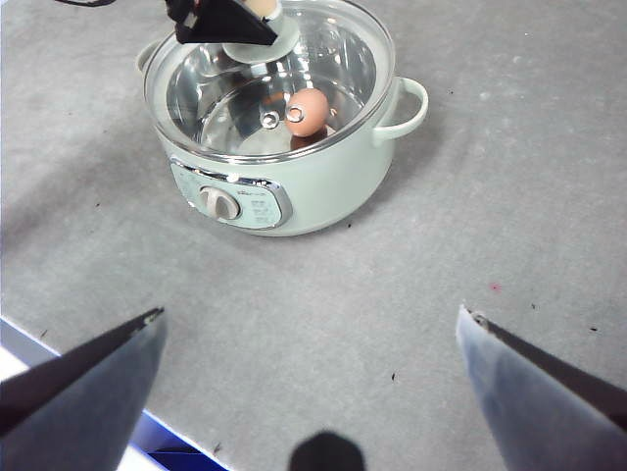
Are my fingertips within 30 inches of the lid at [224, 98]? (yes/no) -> yes
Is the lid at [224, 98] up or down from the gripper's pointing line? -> up
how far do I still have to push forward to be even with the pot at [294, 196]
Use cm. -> 26.7
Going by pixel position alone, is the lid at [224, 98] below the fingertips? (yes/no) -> no
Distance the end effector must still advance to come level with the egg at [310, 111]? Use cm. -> 33.0
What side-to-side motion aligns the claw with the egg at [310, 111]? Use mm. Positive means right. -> -10
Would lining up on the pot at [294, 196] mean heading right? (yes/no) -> no
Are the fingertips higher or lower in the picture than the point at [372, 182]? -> lower
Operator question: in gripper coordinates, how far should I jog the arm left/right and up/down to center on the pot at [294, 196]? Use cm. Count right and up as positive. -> -2.4, -4.0
